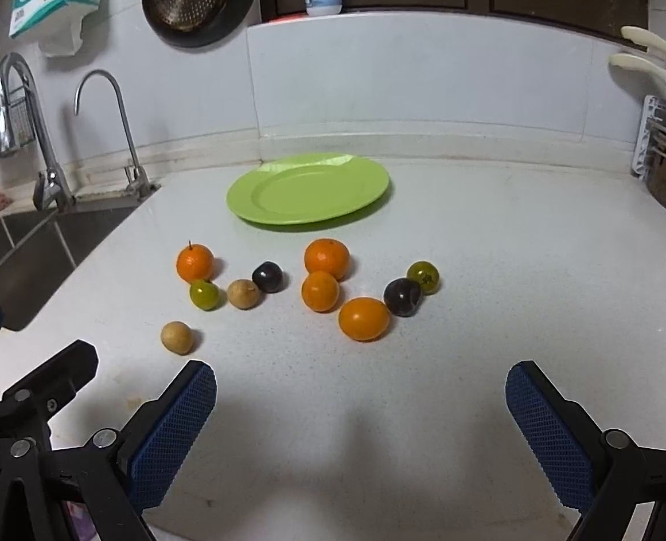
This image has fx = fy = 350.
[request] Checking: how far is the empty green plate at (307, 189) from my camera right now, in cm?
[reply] I'd estimate 47.9cm.
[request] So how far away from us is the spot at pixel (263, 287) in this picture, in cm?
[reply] Estimated at 31.0cm.
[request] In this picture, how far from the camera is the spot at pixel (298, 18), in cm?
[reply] About 46.5cm.
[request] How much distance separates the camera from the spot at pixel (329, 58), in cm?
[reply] About 49.0cm from the camera.
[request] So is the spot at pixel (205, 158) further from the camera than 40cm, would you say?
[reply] yes
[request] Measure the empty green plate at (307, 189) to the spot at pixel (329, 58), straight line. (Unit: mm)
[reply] About 226mm.
